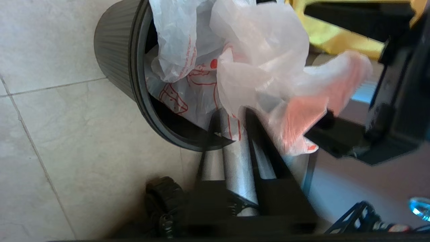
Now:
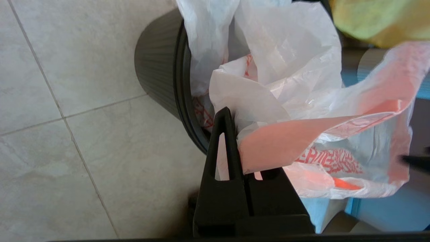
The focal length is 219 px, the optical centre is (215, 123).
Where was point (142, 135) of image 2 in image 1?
[99, 119]
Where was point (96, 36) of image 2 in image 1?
[51, 12]
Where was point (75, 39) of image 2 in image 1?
[26, 12]
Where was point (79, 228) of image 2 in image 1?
[24, 213]
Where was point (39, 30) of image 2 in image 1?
out of view
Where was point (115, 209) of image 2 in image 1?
[67, 194]
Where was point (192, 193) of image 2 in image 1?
[150, 179]
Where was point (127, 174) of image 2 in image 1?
[81, 158]
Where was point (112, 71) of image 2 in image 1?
[69, 50]
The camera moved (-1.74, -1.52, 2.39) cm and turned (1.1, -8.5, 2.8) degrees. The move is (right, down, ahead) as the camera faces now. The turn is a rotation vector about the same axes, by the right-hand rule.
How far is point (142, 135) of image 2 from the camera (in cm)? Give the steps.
Match in image 1: (99, 119)
Lens distortion: small
Without the rotation = (99, 119) rotated by (-1.1, 8.5, -2.8) degrees = (138, 128)
Disparity in y = 128 - 135 = -7 px, too small to triangulate
Estimated depth ≈ 47.2 cm
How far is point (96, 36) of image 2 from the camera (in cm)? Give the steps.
Match in image 1: (51, 12)
Lens distortion: small
Without the rotation = (51, 12) rotated by (-1.1, 8.5, -2.8) degrees = (94, 34)
Disparity in x = 94 - 96 = -2 px, too small to triangulate
Estimated depth ≈ 38.5 cm
